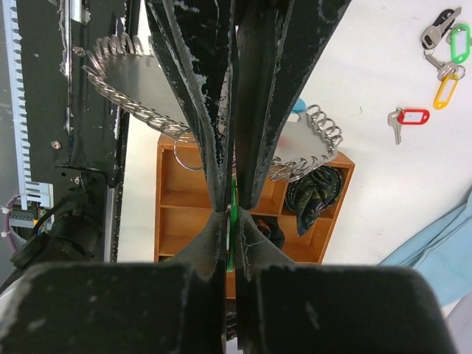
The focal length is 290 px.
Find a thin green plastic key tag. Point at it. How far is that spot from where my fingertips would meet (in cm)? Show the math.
Where the fingertips would meet: at (232, 210), depth: about 14.9 cm
Thin green plastic key tag: at (459, 40), depth: about 36.9 cm
Ahead = object depth - fingertip depth = 36.9 - 14.9 = 22.0 cm
Right of the fingertips: about 29.1 cm
Down from the fingertips: about -19.5 cm
Distance = sqrt(ahead^2 + right^2 + down^2) = sqrt(22.0^2 + 29.1^2 + (-19.5)^2) = 41.4 cm
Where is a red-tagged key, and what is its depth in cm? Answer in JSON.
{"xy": [410, 117], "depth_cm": 41.2}
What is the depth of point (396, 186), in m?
0.46
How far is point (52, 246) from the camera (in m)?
0.32
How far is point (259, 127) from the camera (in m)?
0.09
